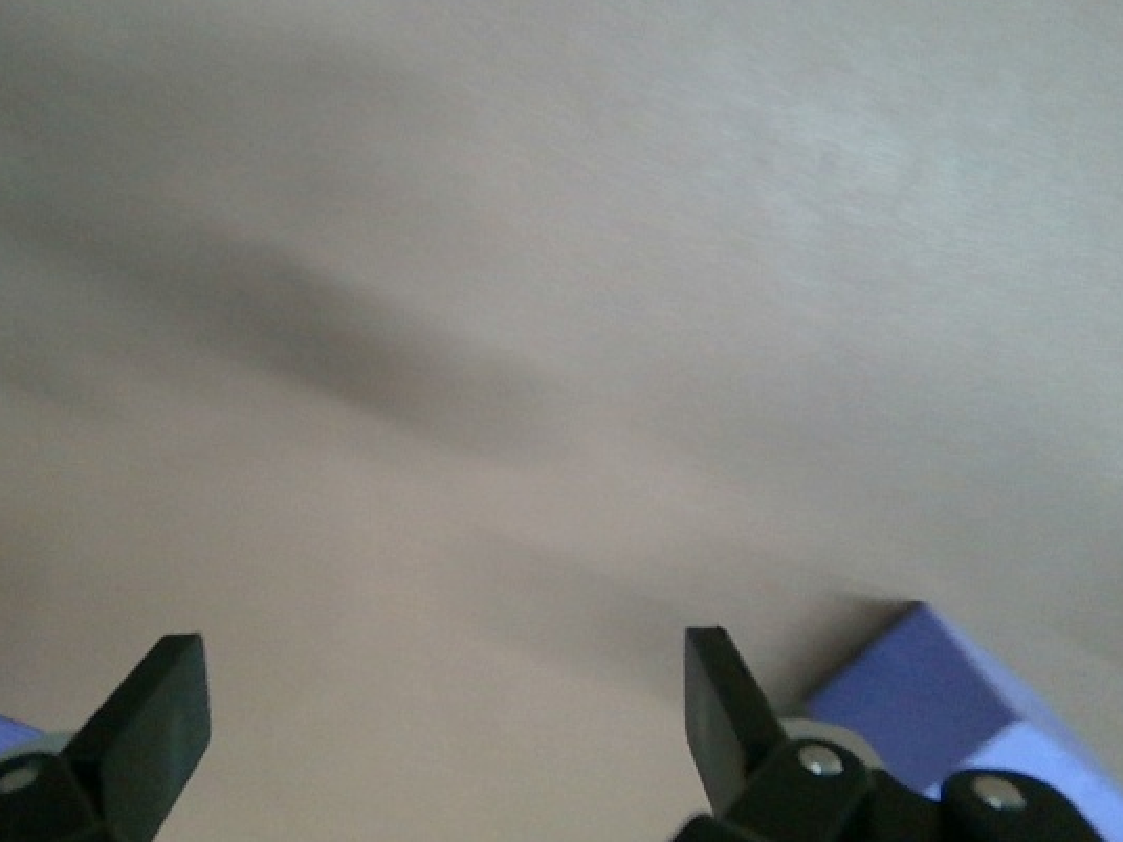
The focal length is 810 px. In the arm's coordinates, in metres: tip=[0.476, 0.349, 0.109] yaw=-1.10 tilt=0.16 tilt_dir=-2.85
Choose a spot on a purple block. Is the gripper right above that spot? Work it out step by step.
Purple block: at (941, 708)
Where the gripper would land: (474, 433)
Offset right in the picture: about 0.149 m
Offset up in the picture: about -0.084 m
Picture right, in the arm's axes = (cos(yaw), sin(yaw)) = (cos(-1.10), sin(-1.10)) = (0.454, -0.891)
Picture up, in the arm's axes = (-sin(yaw), cos(yaw)) = (0.891, 0.454)
Move = offset right * picture right + offset up * picture up = 0.149 * (0.454, -0.891) + (-0.084) * (0.891, 0.454) = (-0.007, -0.171) m
Target = tip + move = (0.476, 0.349) + (-0.007, -0.171) = (0.469, 0.178) m
Distance to move = sqrt((-0.007)^2 + (-0.171)^2) = 0.171 m
Lined up (within 0.02 m)? 0.171 >= 0.02, so no
